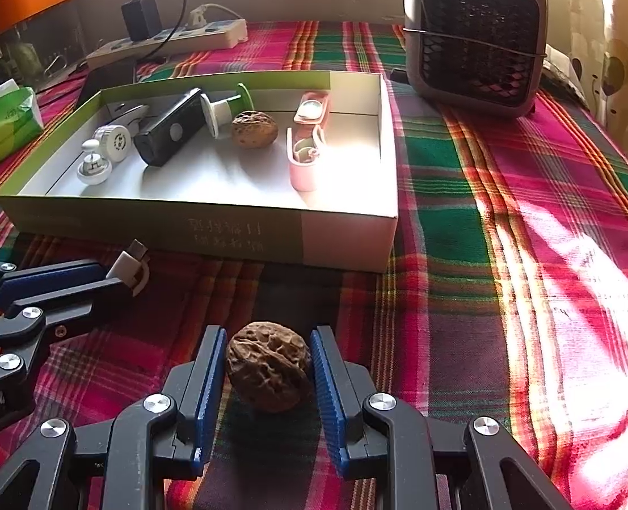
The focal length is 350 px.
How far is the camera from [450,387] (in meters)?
0.12

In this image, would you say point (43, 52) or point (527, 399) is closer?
point (527, 399)

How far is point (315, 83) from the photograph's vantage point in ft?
0.75

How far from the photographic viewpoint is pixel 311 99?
0.732 feet

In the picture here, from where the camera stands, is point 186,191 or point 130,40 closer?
point 186,191

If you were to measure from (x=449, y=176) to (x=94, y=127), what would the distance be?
11.04 inches

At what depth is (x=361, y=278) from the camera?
154 millimetres

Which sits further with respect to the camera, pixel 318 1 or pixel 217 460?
pixel 318 1

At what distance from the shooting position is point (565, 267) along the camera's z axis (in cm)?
15.5

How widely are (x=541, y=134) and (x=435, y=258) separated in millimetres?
195

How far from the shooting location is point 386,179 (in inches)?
5.87

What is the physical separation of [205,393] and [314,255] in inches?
3.26

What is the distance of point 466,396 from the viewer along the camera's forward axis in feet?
0.39

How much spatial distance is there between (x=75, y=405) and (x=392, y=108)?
0.28 metres

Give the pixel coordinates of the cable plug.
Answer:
[129,265]

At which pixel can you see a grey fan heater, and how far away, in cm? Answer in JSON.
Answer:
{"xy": [475, 33], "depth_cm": 20.3}

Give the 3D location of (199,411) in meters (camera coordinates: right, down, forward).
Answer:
(-0.026, 0.038, 0.075)

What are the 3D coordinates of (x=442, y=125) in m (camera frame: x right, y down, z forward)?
(0.100, -0.097, 0.241)

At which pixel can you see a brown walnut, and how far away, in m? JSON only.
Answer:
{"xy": [268, 373], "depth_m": 0.100}

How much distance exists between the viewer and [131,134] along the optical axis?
0.23 m
